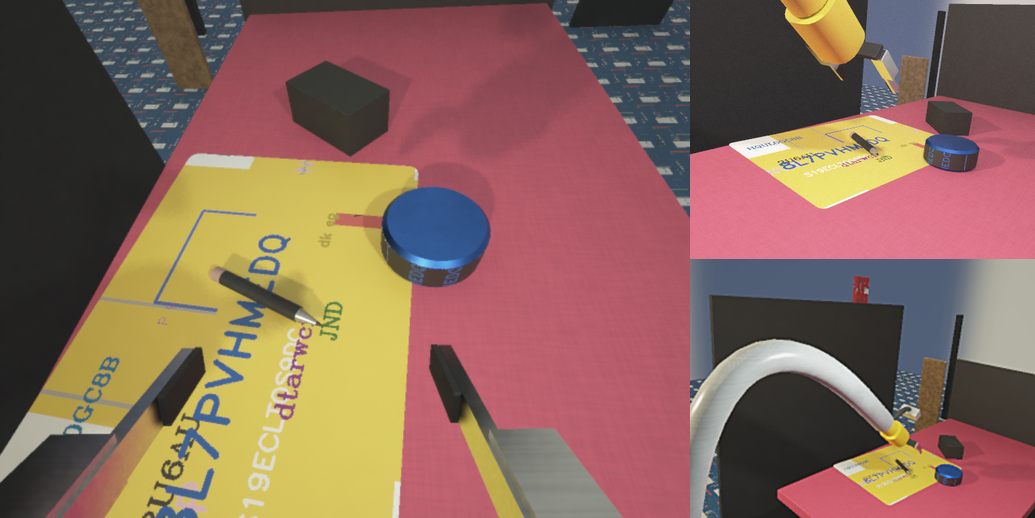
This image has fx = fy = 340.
**What's the depth of the box @ (338,106) in this frame (centimetres)? Roughly is fine. Return JSON.**
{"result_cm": 34}

**Find the real distance, not the image one, between the can @ (433,237) and the marker @ (262,296). In centimetres, please. Roughly is fine. Return JSON.**
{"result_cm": 14}

**Do you think point (182,487) or point (557,249) is closer to the camera? Return JSON.**
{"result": "point (182,487)"}

**I'd like the distance from the camera to point (571,186). In centimetres, please. Roughly is fine. Return JSON.**
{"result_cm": 32}

**How much is the distance from point (329,152) to the box @ (338,106) (centimetres)? Roughly is fine. Return JSON.**
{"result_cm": 5}

